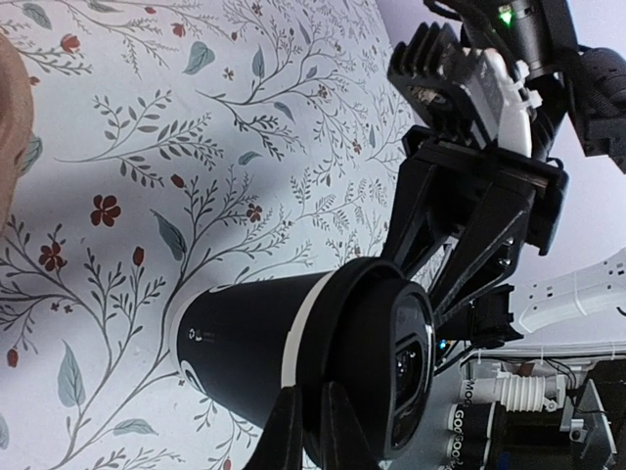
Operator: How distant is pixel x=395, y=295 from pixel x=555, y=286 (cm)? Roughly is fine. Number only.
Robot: 40
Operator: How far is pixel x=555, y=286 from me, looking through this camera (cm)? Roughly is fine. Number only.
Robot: 36
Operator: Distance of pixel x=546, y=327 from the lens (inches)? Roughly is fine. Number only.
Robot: 24
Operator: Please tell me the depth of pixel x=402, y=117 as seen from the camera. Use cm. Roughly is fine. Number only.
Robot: 49
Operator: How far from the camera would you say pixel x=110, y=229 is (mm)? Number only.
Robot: 144
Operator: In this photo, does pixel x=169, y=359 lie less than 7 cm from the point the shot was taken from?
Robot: No
